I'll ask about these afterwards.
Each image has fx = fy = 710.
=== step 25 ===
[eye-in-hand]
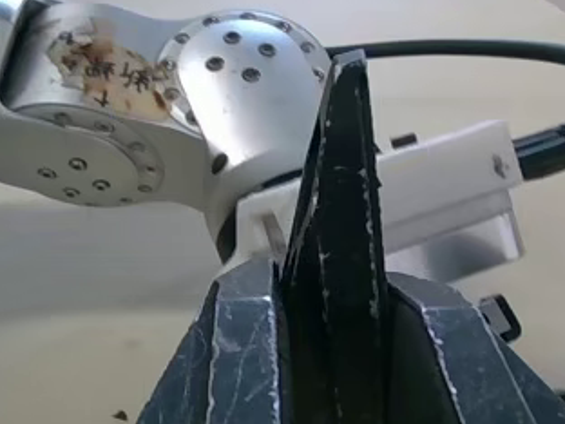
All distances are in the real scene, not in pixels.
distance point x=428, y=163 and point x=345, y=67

2.2 in

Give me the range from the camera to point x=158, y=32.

8.7 in

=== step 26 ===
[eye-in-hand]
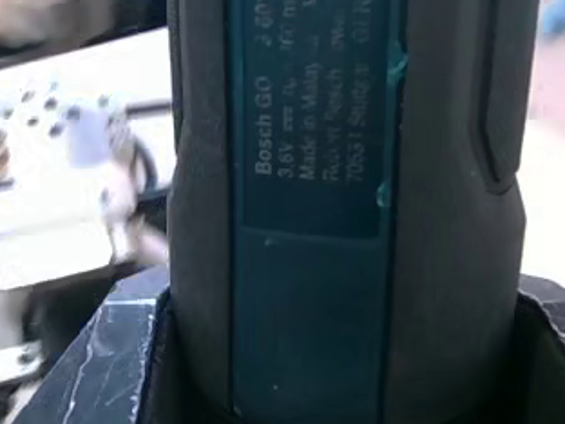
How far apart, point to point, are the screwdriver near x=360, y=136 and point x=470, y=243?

0.6 in

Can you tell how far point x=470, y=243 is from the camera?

2.5 in

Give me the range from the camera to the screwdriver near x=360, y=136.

2.4 in

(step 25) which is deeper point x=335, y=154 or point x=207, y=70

point x=207, y=70

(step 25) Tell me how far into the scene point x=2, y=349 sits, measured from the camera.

9.4 in

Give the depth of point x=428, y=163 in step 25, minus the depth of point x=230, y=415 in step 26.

2.4 in

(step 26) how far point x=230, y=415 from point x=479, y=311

1.1 in

